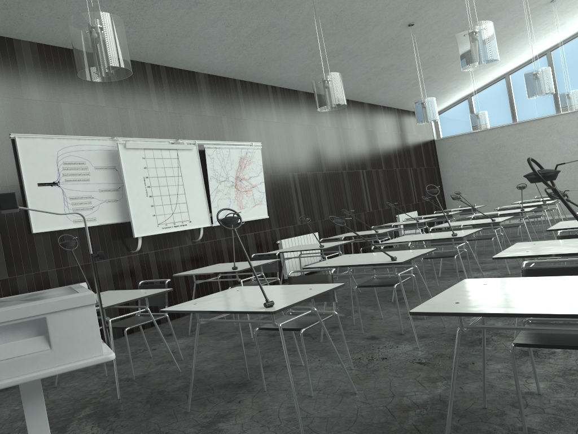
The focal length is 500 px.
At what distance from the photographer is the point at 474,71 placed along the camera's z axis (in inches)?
467

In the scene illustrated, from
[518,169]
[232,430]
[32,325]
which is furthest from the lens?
[518,169]

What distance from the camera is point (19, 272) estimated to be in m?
4.81

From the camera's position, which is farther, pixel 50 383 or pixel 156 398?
pixel 50 383

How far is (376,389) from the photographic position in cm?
302

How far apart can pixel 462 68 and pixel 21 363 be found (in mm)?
4539

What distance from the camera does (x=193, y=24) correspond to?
19.8 ft

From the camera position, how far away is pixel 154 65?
6507 millimetres

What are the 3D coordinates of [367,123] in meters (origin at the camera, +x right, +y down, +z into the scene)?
(1.73, -2.05, 10.98)

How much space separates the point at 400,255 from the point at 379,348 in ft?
2.49

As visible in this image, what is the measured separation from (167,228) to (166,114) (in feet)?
5.15

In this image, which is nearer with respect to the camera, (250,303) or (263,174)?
(250,303)

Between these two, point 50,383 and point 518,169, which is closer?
point 50,383

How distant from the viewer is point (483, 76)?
493 inches

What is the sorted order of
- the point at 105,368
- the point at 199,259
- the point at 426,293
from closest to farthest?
1. the point at 105,368
2. the point at 426,293
3. the point at 199,259

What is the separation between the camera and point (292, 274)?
26.3ft

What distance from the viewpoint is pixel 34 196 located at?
4.97 m

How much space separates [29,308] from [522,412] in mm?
2094

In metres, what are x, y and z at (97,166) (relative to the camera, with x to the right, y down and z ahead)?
(-2.13, -0.56, 5.58)

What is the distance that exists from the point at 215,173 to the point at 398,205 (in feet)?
19.4

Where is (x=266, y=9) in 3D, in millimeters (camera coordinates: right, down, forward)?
(-282, -2619, 6337)

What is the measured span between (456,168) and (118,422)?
12362 mm

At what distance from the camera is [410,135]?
41.8ft
